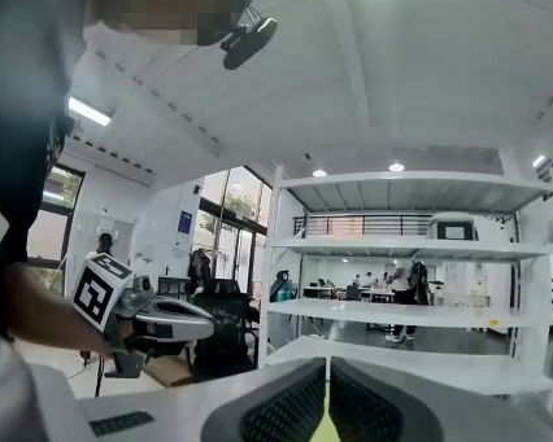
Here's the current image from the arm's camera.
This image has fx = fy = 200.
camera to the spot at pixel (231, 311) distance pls Its depth is about 179.1 cm.
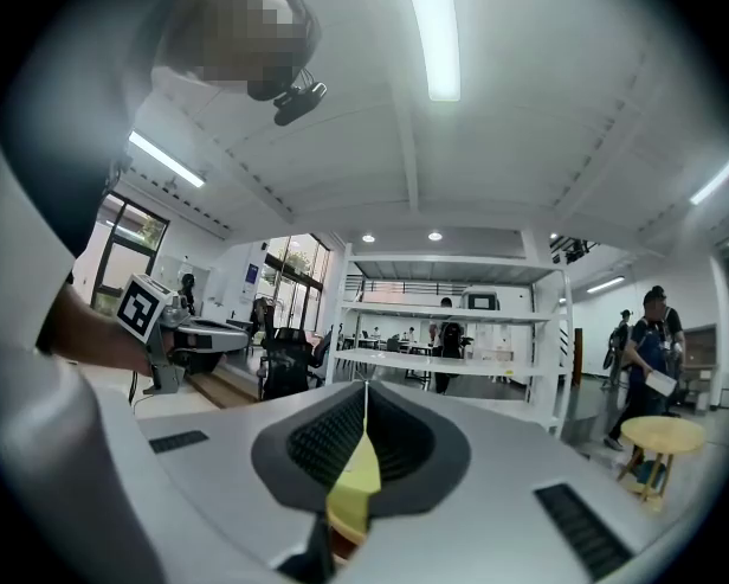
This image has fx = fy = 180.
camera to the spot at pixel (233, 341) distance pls Its depth is about 22.6 cm.
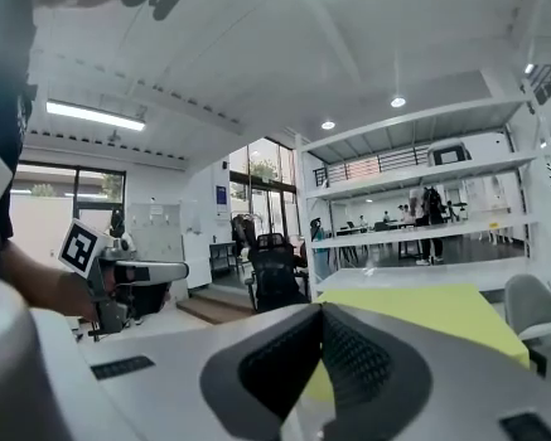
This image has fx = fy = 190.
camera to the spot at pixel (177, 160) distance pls Its depth is about 402.9 cm.
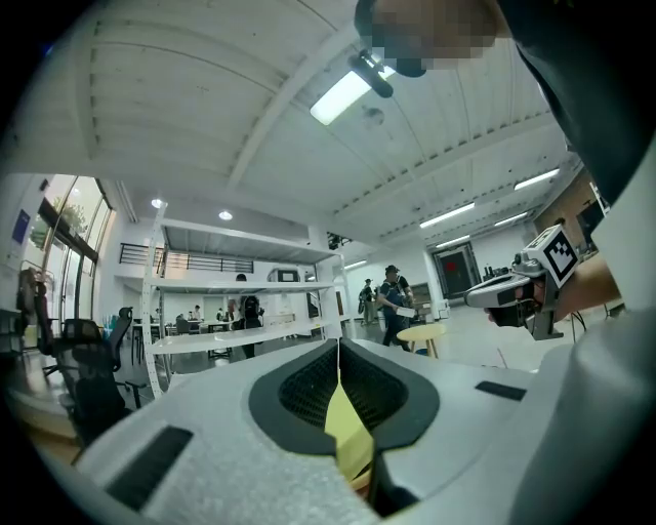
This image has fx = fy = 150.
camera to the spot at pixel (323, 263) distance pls Its depth is about 250.3 cm.
